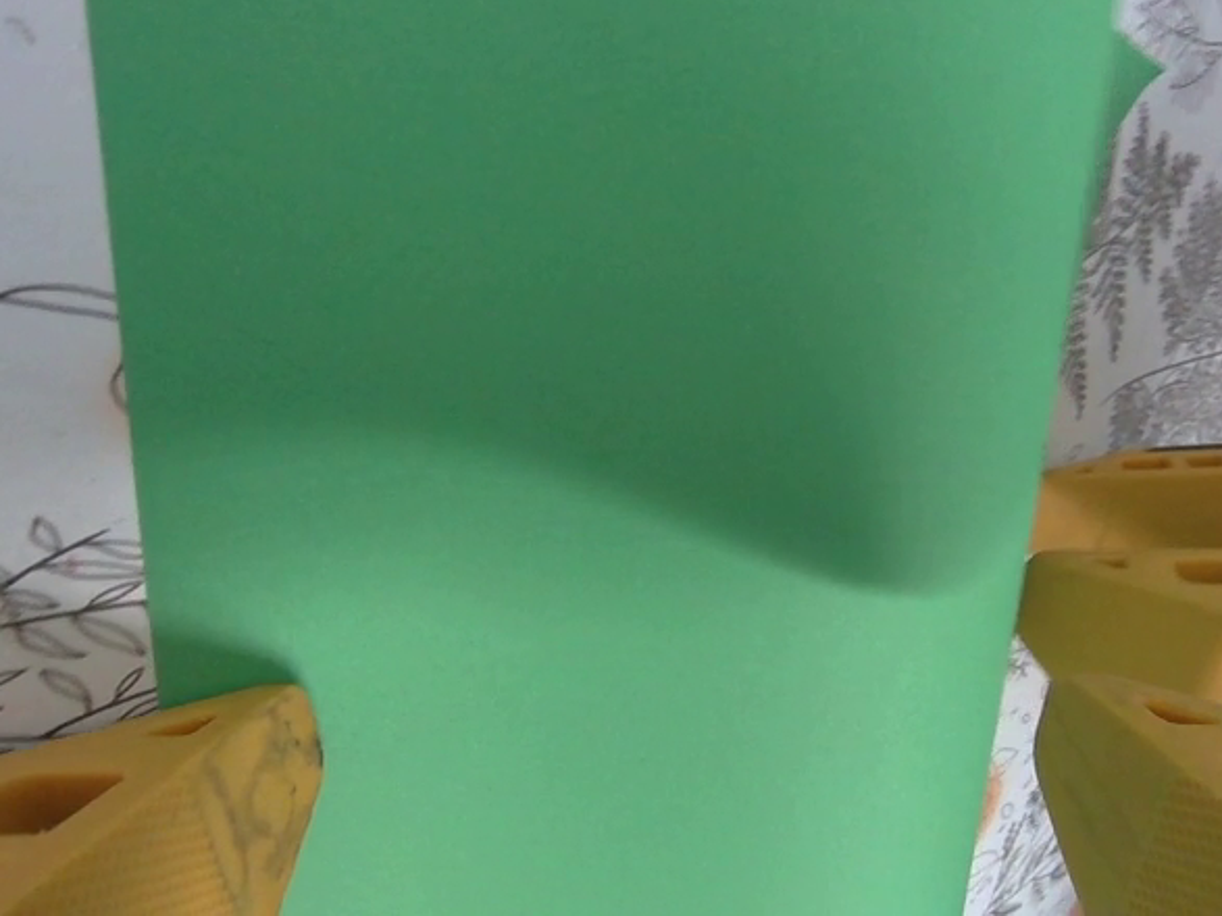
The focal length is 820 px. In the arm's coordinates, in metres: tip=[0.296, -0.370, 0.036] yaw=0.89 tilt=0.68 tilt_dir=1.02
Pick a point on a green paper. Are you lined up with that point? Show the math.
Green paper: at (594, 275)
Where the gripper would land if lowered vertically: (565, 630)
Gap right in the image ≈ 0.008 m
Gap up in the image ≈ 0.048 m
Image right, in the arm's axes = (cos(yaw), sin(yaw)) = (cos(0.89), sin(0.89)) = (0.629, 0.777)
Image up, in the arm's axes = (-sin(yaw), cos(yaw)) = (-0.777, 0.629)
Move = gap right × image right + gap up × image up = 0.008 × (0.629, 0.777) + 0.048 × (-0.777, 0.629) = (-0.032, 0.036) m
Goal = tip + move = (0.296, -0.370) + (-0.032, 0.036) = (0.264, -0.334) m
Distance to move = √((-0.032)² + 0.036²) = 0.048 m
Lined up (within 0.02 m)? 0.048 ≥ 0.02, so no
